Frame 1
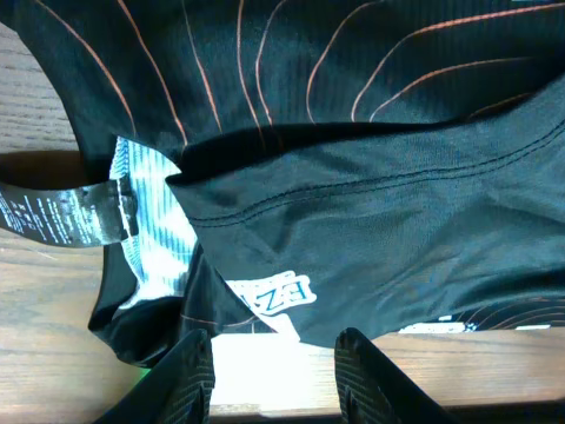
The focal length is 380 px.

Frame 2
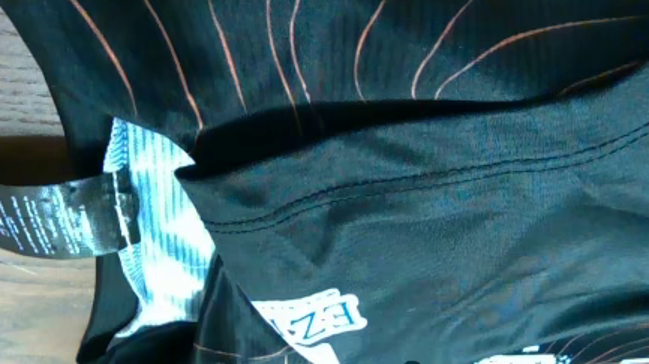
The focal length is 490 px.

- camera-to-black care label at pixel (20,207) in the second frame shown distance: 5.1 in.
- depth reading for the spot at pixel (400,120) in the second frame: 5.0 in.
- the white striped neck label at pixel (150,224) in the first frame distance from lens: 6.0 in.
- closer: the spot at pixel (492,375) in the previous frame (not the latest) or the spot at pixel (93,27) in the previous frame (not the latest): The spot at pixel (93,27) in the previous frame (not the latest).
